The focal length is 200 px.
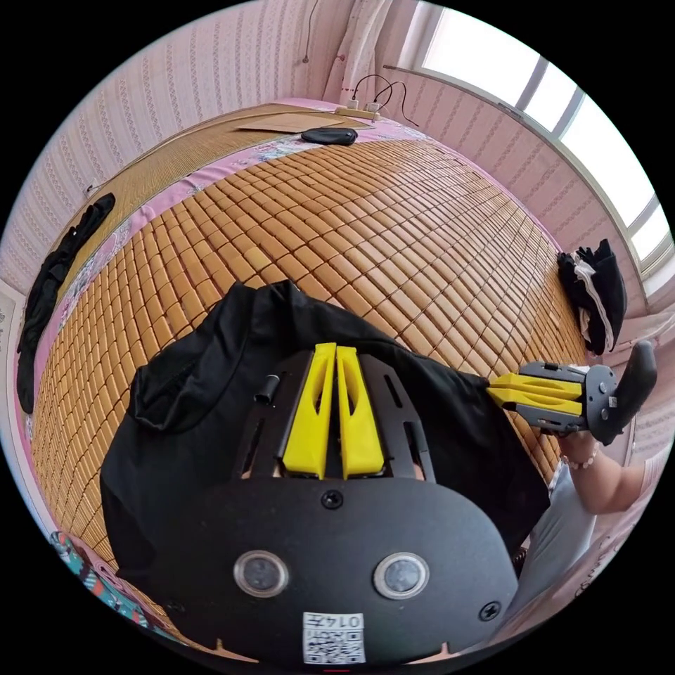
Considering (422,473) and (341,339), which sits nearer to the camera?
(422,473)

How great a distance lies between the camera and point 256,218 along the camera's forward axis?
0.236m

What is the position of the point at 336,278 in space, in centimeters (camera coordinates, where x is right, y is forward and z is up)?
(-0.4, 21.9, 7.5)

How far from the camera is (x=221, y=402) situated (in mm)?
163

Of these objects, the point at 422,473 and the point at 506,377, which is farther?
the point at 506,377

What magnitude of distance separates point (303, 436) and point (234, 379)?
13.4 centimetres

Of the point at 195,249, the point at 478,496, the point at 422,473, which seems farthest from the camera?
the point at 195,249

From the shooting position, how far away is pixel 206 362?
16.1 cm

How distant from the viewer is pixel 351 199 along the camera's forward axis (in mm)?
269

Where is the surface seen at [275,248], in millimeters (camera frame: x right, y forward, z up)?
(-81, 222, 119)

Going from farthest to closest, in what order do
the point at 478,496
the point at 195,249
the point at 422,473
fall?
1. the point at 195,249
2. the point at 478,496
3. the point at 422,473

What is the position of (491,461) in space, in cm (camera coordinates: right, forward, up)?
(18.2, 17.0, -14.1)

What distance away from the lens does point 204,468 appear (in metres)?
0.142

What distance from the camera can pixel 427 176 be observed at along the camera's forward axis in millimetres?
343

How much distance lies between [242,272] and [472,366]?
29.9 centimetres

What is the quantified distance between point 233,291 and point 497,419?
1.107ft

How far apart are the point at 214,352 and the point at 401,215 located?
0.327m

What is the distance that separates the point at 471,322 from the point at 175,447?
37.7 centimetres

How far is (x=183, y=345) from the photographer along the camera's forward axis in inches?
6.35

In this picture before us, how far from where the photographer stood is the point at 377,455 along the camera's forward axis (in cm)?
6.3

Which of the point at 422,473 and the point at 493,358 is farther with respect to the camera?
the point at 493,358

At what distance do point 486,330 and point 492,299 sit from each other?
65 mm

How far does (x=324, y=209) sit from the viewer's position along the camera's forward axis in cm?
25.3
